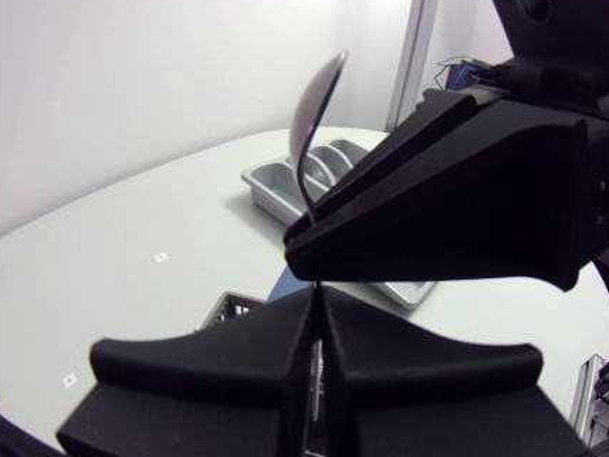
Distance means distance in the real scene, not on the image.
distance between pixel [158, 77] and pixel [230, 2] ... 234 millimeters
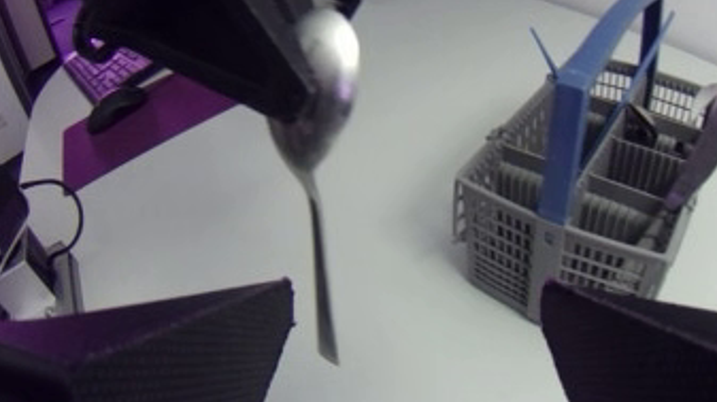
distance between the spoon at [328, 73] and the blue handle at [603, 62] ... 177 millimeters
